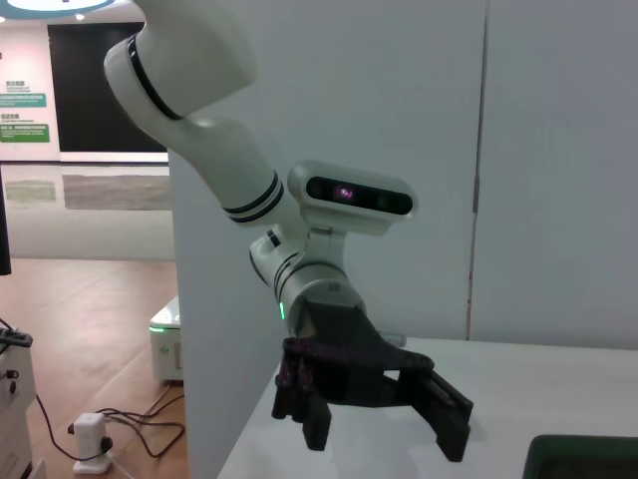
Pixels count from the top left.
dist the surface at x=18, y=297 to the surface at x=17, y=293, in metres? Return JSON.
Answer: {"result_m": 0.099}
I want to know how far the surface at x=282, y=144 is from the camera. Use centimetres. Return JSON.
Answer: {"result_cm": 76.6}
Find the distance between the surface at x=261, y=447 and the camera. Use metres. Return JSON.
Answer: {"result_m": 0.535}
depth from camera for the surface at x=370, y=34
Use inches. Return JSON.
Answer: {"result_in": 28.2}
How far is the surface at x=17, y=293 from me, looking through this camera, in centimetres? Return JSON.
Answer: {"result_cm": 370.5}
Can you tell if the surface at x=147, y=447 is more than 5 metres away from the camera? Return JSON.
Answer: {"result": false}
